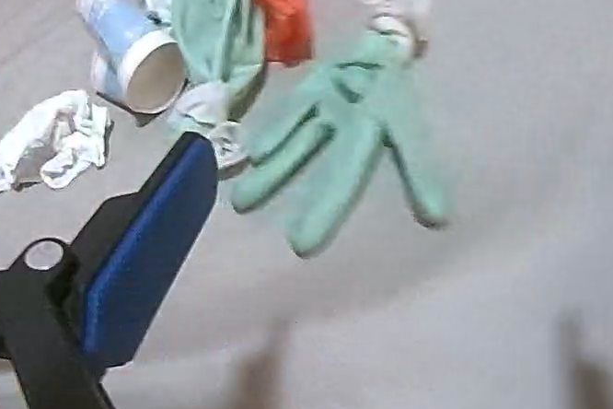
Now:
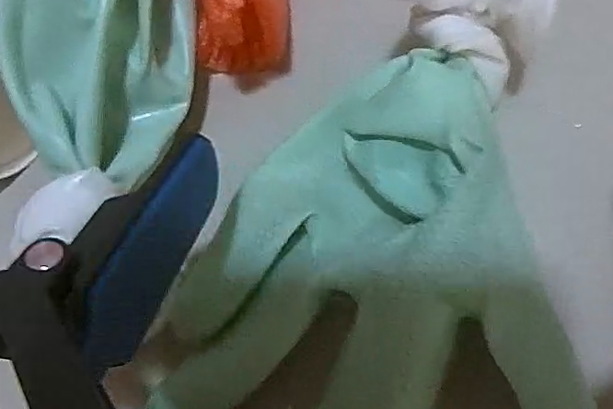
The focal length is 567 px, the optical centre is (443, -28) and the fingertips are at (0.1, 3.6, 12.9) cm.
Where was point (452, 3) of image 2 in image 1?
[383, 10]
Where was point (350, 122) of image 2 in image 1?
[337, 62]
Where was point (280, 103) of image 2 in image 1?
[306, 67]
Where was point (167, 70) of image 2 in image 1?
[252, 48]
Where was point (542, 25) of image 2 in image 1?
[423, 18]
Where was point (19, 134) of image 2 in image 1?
[178, 76]
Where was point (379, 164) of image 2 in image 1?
[349, 77]
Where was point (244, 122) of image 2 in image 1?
[288, 77]
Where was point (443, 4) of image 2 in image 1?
[379, 11]
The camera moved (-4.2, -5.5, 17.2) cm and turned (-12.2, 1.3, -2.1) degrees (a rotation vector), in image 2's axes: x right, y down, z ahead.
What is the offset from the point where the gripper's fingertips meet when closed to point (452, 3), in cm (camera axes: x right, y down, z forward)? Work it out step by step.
In image 1: (383, 10)
Lens distortion: small
With the camera's turn undone = (383, 10) rotated by (12.2, -1.3, 2.1) degrees = (370, -114)
Shift in y = -114 - 3 = -117 px
Pixels from centre = -114 - (-28) = -86 px
Depth = (focal length × move down - pixels from centre × move ahead) / shift = (567 × (-5.5) - (-86) × 17.2) / (-117) = (-3118.5 - (-1479.2)) / (-117) = -1639.3 / (-117) = 14.0 cm
Right of the camera = (x - centre x) × depth / focal length = (452 - 443) × 14.0 / 567 = 0.2 cm
Down from the camera = (y - centre y) × depth / focal length = (3 - (-28)) × 14.0 / 567 = 0.8 cm
Offset = (right, down, depth) - fingertips = (0.2, 0.8, 14.0) - (0.1, 3.6, 12.9) = (0.1, -2.8, 1.1) cm
Between the fingers? no
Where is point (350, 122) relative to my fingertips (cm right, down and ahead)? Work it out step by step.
In image 1: (337, 62)
Lens distortion: small
With the camera's turn undone = (337, 62) rotated by (12.2, -1.3, 2.1) degrees = (324, -64)
Shift in y = -64 - 122 = -186 px
Pixels from centre = -64 - (-28) = -36 px
Depth = (focal length × move down - pixels from centre × move ahead) / shift = (567 × (-5.5) - (-36) × 17.2) / (-186) = (-3118.5 - (-619.2)) / (-186) = -2499.3 / (-186) = 13.4 cm
Right of the camera ≈ -2.3 cm
Down from the camera ≈ 3.7 cm
Offset = (right, down, depth) - fingertips = (-2.3, 3.7, 13.4) - (0.1, 3.6, 12.9) = (-2.4, 0.1, 0.5) cm
Between the fingers? maybe
